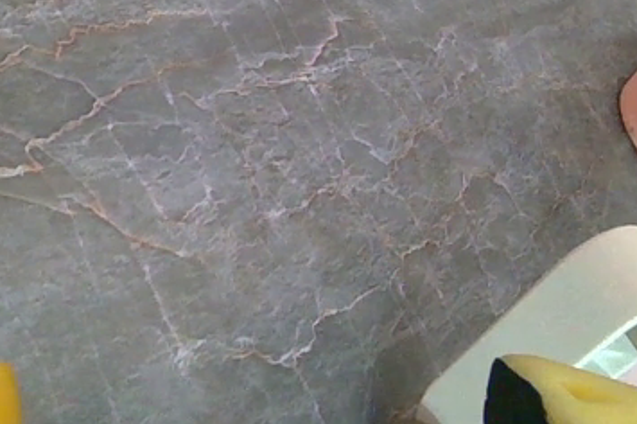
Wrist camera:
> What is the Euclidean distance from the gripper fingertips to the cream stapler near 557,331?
Distance is 6.0 centimetres.
